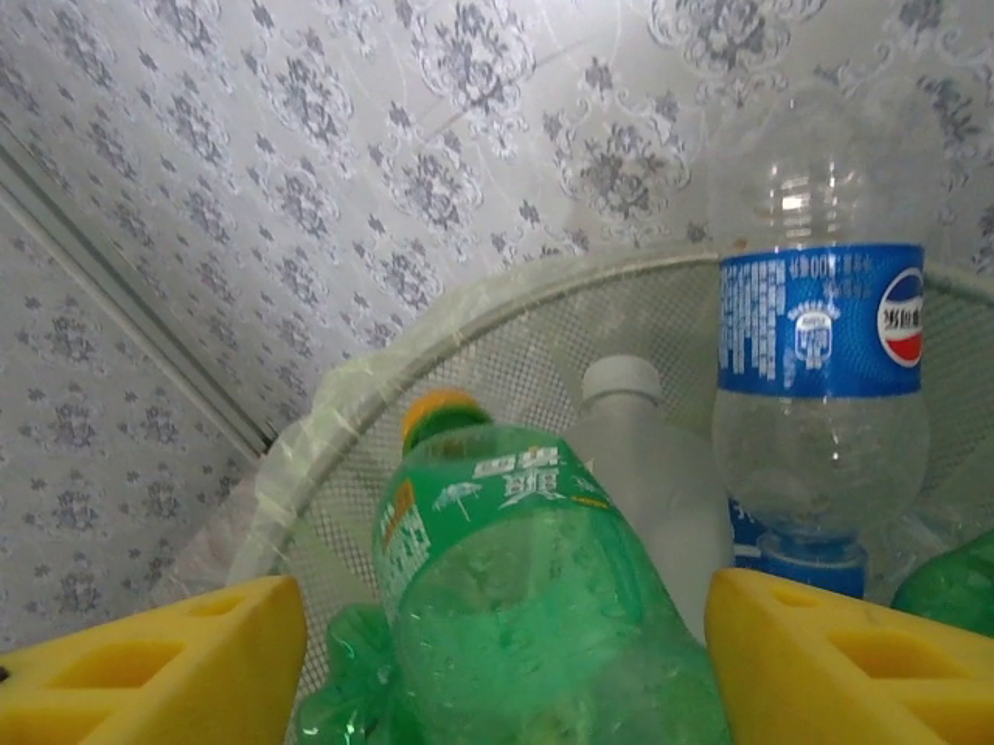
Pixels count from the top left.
blue label visible = Yes
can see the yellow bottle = No
distance from camera to the green bottle at <528, 590> (millimetres) = 117
